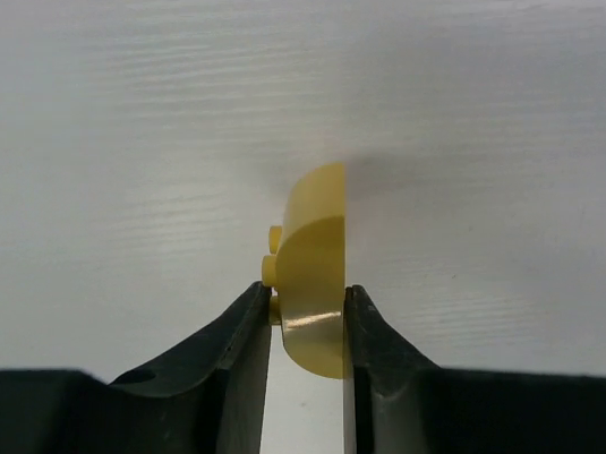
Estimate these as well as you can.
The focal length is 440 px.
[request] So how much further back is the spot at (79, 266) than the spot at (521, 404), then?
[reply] 162 millimeters
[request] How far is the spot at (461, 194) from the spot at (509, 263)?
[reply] 40 millimeters
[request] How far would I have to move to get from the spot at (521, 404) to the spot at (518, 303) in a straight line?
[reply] 178 millimeters
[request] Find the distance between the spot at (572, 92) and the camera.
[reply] 147 millimeters
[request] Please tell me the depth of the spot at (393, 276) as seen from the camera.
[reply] 187 millimeters
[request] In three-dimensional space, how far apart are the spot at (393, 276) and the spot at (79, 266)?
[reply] 135 millimeters
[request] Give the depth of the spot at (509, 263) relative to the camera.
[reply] 180 millimeters
